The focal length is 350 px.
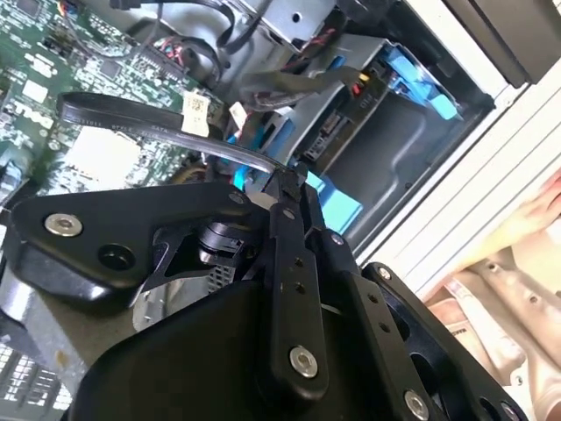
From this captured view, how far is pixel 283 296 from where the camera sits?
0.256 ft

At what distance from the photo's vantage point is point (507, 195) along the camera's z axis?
436mm

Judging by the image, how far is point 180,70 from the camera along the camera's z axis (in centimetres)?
26.9

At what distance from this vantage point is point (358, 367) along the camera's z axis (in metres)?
0.075

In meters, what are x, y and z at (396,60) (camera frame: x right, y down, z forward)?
(0.055, -0.070, 0.162)

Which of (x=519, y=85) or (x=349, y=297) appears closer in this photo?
(x=349, y=297)

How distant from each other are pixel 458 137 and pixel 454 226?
292mm

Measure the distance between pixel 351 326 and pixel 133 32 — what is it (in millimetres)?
270

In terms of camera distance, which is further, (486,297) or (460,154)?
(486,297)

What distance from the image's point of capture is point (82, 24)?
24.4cm

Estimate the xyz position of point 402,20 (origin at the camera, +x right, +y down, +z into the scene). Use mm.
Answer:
(59, -90, 165)

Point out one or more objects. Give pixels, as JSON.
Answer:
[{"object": "flat black disk wire", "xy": [132, 118]}]

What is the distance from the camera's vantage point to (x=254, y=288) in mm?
87

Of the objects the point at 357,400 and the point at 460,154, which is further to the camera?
the point at 460,154

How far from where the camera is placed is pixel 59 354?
6.2 cm

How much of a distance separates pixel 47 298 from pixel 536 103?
18.39 inches

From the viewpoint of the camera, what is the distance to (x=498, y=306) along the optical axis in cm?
66.3
